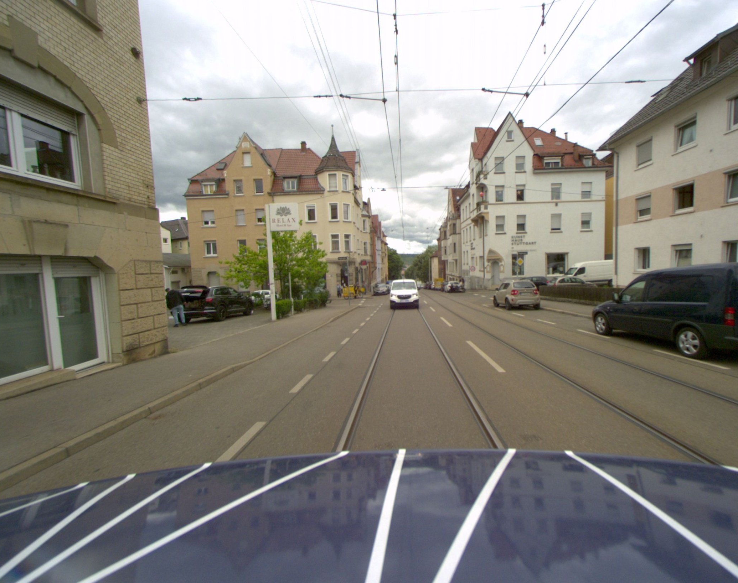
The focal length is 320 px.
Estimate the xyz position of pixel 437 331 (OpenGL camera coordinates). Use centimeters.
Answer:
(255, -142, -1149)

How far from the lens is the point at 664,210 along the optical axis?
48.5 feet

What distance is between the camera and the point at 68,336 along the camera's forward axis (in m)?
6.64

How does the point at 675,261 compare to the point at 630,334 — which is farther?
the point at 675,261

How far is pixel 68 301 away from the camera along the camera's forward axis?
6767mm

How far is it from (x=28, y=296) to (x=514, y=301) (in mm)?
16348

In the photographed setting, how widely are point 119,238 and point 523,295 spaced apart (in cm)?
1551

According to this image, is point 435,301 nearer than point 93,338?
No

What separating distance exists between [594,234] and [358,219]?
1059 inches

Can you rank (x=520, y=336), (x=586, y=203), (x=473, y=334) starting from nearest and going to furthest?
(x=520, y=336)
(x=473, y=334)
(x=586, y=203)

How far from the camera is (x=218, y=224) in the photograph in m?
38.1

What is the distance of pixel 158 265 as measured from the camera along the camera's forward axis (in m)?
8.05

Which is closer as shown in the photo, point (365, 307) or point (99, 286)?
point (99, 286)

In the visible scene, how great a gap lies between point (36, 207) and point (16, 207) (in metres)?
0.27

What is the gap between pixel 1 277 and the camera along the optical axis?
5.42m

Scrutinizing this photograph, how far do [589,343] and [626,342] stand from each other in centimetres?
97

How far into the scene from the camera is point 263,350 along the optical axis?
9.06 m

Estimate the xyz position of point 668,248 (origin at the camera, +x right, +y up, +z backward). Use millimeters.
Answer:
(15010, 2171, -14606)

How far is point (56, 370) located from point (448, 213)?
62.6 metres

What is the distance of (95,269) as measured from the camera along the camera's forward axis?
6570mm

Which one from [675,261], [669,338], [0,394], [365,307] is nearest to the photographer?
[0,394]

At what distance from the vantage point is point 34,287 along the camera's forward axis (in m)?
5.87

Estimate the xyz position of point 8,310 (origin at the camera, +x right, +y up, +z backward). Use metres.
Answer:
(-5.67, -0.29, -5.84)
